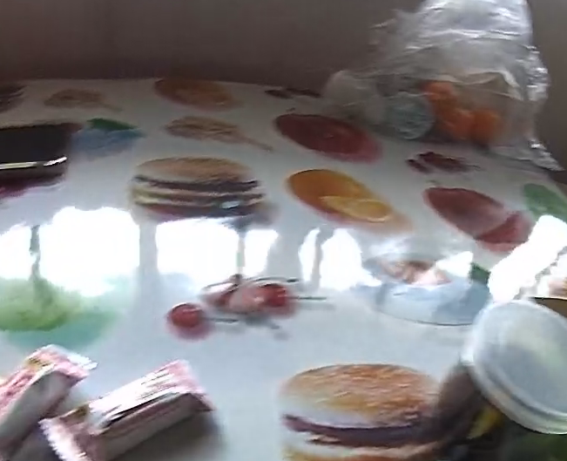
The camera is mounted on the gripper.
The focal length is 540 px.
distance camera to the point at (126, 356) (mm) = 244
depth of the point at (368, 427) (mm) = 235
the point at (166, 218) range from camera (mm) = 341
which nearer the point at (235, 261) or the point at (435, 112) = point at (235, 261)
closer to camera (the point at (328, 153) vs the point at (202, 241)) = point at (202, 241)
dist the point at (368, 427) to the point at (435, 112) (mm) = 371
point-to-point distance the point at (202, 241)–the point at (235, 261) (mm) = 27
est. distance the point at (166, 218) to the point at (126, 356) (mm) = 118
